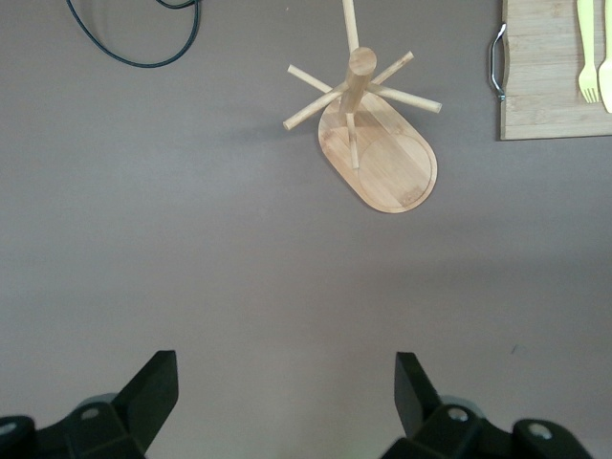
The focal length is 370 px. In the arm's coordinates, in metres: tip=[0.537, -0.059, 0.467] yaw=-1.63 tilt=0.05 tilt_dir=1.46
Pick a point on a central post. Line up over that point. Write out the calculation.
Central post: pixel (361, 61)
Spot straight below the gripper: (316, 246)
Error right in the image ≈ 0.051 m
Error up in the image ≈ 0.196 m
Image right, in the arm's axes = (cos(yaw), sin(yaw)) = (cos(-1.63), sin(-1.63)) = (-0.059, -0.998)
Image up, in the arm's axes = (-sin(yaw), cos(yaw)) = (0.998, -0.059)
Move = error right × image right + error up × image up = 0.051 × (-0.059, -0.998) + 0.196 × (0.998, -0.059) = (0.193, -0.062) m
New position = tip + move = (0.537, -0.059) + (0.193, -0.062) = (0.730, -0.121) m
Distance to move = √(0.193² + (-0.062)²) = 0.203 m
Lined up before the move (within 0.02 m)? 0.203 ≥ 0.02, so no
